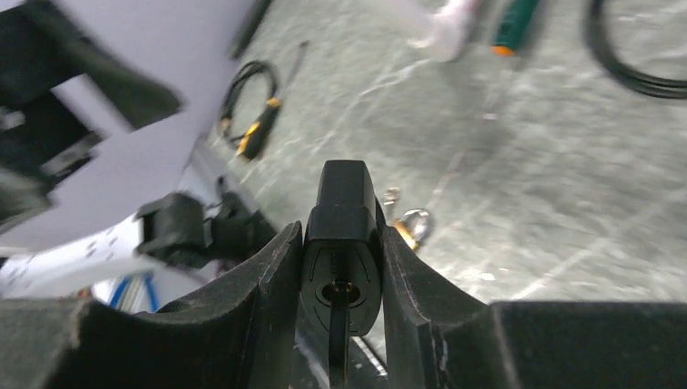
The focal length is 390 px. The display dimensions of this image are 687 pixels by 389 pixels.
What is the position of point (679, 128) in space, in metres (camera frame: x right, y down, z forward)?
(0.224, -0.044, 0.251)

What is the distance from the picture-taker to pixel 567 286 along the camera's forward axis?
0.938 feet

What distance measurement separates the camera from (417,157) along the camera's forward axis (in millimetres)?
401

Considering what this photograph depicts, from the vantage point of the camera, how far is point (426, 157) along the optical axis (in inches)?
15.51

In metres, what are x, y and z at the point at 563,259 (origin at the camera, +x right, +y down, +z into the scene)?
(0.165, 0.049, 0.290)

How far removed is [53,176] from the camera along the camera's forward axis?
26.0 centimetres

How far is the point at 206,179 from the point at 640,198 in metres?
0.659

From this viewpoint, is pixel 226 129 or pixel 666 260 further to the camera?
pixel 226 129

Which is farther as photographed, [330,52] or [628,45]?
[330,52]

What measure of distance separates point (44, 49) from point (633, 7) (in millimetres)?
412

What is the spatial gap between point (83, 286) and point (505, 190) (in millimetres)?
509

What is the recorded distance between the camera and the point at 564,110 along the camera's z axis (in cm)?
30.5

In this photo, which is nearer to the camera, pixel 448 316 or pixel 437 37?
pixel 448 316

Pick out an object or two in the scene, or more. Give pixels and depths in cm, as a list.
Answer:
- black padlock (342, 194): 14.7 cm
- screwdriver (521, 8): 31.9 cm

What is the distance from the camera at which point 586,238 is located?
28.1 centimetres

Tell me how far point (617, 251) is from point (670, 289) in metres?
0.036

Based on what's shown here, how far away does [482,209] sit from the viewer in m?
0.343

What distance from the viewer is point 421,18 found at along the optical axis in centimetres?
33.8
